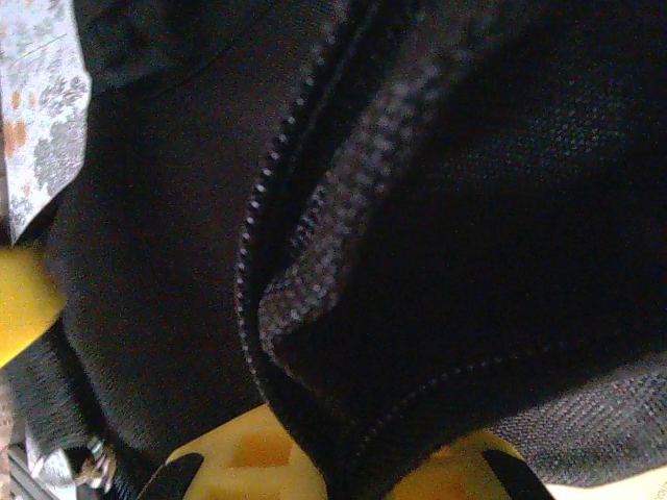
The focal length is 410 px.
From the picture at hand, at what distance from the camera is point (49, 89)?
42.3cm

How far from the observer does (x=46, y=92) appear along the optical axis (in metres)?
0.43

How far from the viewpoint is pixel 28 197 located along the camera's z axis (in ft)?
1.57

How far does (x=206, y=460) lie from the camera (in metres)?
0.06

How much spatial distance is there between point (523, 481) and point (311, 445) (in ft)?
0.10

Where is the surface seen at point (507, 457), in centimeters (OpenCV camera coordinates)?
(2.6, 3.2, 6.1)

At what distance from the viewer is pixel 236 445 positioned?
0.07 metres

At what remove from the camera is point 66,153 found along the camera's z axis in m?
0.41

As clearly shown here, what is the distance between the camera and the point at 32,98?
1.462 feet

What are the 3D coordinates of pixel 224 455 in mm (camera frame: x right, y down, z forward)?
(-17, 32, 63)

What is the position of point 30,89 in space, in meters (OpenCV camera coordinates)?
(-0.340, -0.179, 0.447)

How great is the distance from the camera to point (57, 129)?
0.42m

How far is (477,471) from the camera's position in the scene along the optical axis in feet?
0.19
